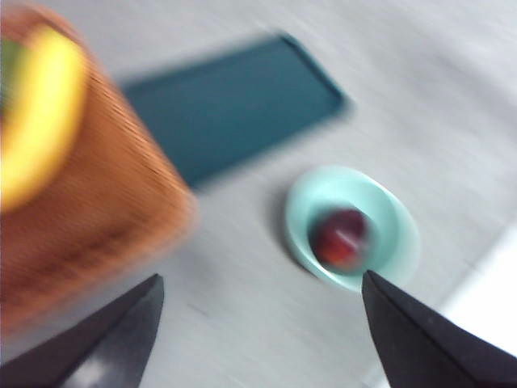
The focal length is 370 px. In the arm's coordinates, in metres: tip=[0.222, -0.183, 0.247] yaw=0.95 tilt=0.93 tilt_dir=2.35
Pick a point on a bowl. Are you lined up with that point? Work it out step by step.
Bowl: pixel (400, 234)
Where the gripper would land if lowered vertically: (207, 369)
Gap right in the picture ≈ 0.178 m
Gap up in the picture ≈ 0.121 m
Picture right, in the arm's axes = (cos(yaw), sin(yaw)) = (cos(0.95), sin(0.95)) = (0.582, 0.813)
Picture up, in the arm's axes = (-sin(yaw), cos(yaw)) = (-0.813, 0.582)
Move = gap right × picture right + gap up × picture up = 0.178 × (0.582, 0.813) + 0.121 × (-0.813, 0.582) = (0.005, 0.215) m
New position = tip + move = (0.222, -0.183) + (0.005, 0.215) = (0.227, 0.032) m
Distance to move = √(0.005² + 0.215²) = 0.215 m
Lined up (within 0.02 m)? 0.215 ≥ 0.02, so no
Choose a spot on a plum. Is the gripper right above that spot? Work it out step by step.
Plum: pixel (341, 238)
Where the gripper would land if lowered vertically: (207, 369)
Gap right in the picture ≈ 0.111 m
Gap up in the picture ≈ 0.108 m
Picture right, in the arm's axes = (cos(yaw), sin(yaw)) = (cos(0.95), sin(0.95)) = (0.582, 0.813)
Picture up, in the arm's axes = (-sin(yaw), cos(yaw)) = (-0.813, 0.582)
Move = gap right × picture right + gap up × picture up = 0.111 × (0.582, 0.813) + 0.108 × (-0.813, 0.582) = (-0.023, 0.153) m
New position = tip + move = (0.222, -0.183) + (-0.023, 0.153) = (0.199, -0.030) m
Distance to move = √((-0.023)² + 0.153²) = 0.155 m
Lined up (within 0.02 m)? 0.155 ≥ 0.02, so no
